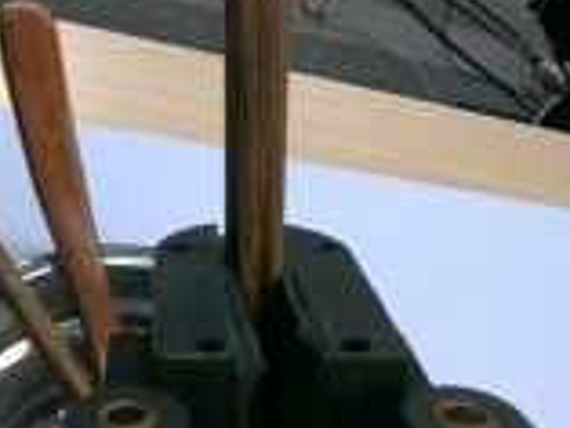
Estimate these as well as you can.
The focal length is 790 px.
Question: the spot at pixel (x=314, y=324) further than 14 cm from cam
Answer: no

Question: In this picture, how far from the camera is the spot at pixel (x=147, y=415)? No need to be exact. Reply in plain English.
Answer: From the lens, the spot at pixel (x=147, y=415) is about 7 cm away.

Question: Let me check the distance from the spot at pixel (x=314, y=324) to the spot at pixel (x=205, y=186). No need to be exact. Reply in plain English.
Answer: The spot at pixel (x=205, y=186) lies at a distance from the spot at pixel (x=314, y=324) of about 24 cm.

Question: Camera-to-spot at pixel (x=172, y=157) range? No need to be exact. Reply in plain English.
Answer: The depth of the spot at pixel (x=172, y=157) is 33 cm.

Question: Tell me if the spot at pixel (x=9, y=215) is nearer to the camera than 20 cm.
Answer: no

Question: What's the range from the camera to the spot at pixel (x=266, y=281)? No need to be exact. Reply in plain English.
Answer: From the viewpoint of this photo, the spot at pixel (x=266, y=281) is 10 cm away.

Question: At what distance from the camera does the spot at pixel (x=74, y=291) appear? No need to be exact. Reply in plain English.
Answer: The z-distance from the camera to the spot at pixel (x=74, y=291) is 20 cm.

